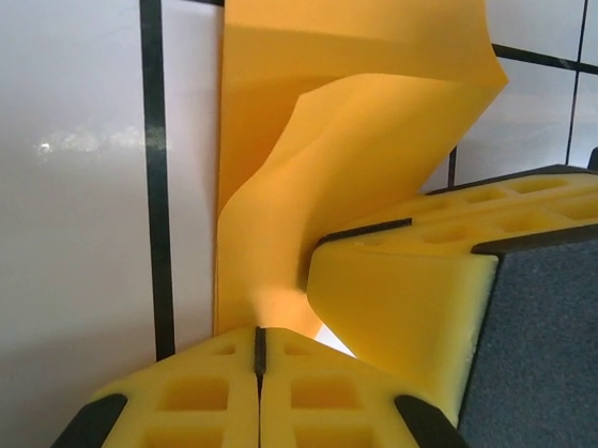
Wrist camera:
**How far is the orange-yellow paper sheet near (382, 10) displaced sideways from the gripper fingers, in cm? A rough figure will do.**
Just about 3 centimetres right.

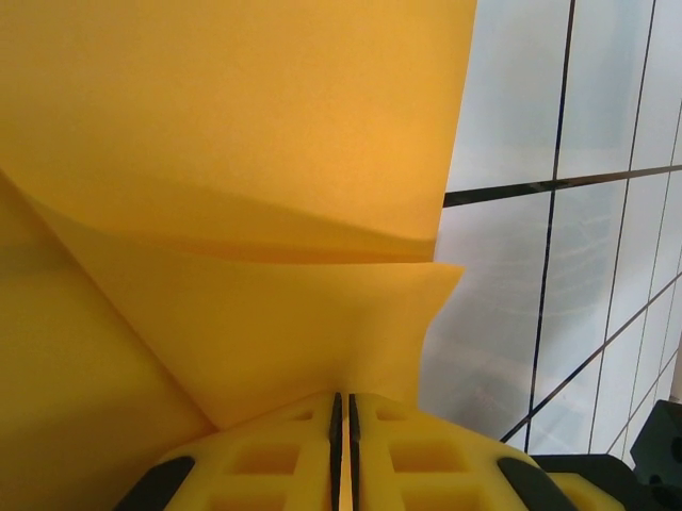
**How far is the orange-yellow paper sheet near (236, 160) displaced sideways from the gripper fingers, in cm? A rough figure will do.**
Just about 2 centimetres left.

